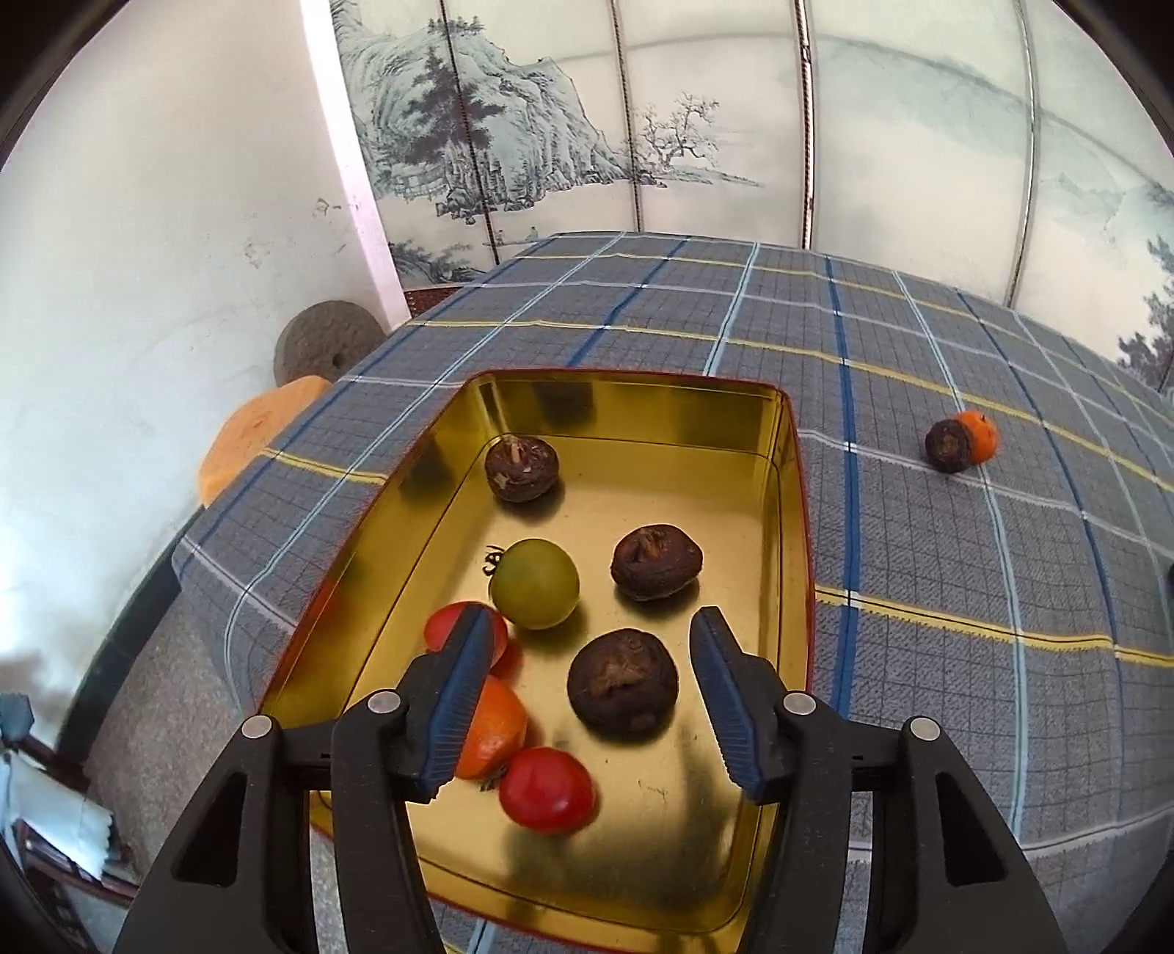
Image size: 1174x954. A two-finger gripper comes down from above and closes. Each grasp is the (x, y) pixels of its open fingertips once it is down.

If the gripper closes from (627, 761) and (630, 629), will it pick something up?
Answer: Yes

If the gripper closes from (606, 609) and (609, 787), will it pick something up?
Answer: Yes

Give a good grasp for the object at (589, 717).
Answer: [[542, 703], [705, 677]]

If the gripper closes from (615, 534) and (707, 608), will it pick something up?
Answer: Yes

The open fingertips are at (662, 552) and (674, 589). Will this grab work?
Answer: No

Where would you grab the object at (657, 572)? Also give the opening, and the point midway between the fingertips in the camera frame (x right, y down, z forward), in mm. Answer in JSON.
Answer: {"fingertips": [[630, 519], [693, 635]], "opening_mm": 67, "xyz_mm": [30, 32, 192]}

